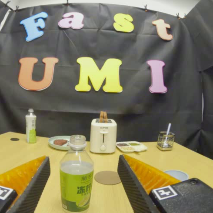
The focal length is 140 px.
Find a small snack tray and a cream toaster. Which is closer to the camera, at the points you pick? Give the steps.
Small snack tray: at (131, 146), depth ≈ 66.5 cm
Cream toaster: at (103, 135), depth ≈ 60.3 cm
Compare the depths: 60.3 < 66.5
Closer: cream toaster
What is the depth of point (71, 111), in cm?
93.0
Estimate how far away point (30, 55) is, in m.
0.960
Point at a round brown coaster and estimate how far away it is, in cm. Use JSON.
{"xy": [107, 178], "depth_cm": 36.4}
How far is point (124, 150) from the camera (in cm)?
61.8
